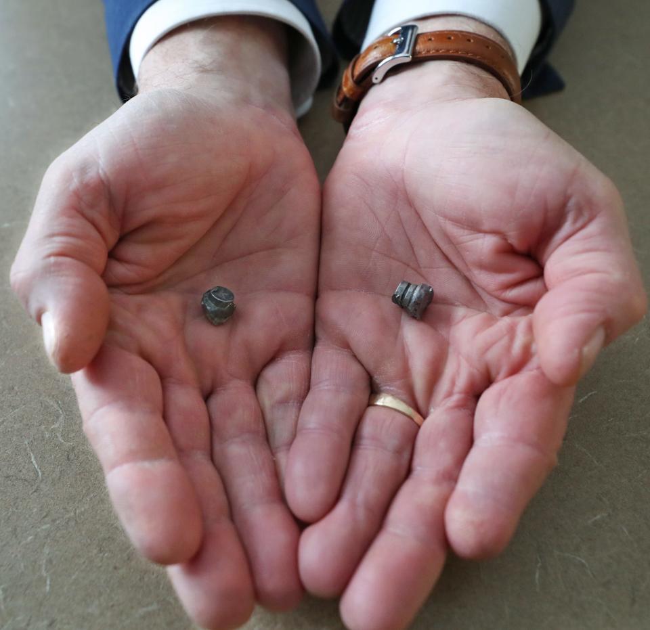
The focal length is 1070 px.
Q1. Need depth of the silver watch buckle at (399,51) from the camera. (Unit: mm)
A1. 405 millimeters.

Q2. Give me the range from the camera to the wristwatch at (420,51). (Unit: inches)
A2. 15.8 inches.

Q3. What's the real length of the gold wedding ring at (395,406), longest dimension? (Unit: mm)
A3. 17 millimeters.

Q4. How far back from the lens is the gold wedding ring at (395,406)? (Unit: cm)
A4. 31.7 centimeters.

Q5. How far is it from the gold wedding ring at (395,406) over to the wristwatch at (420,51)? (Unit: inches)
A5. 6.0 inches.

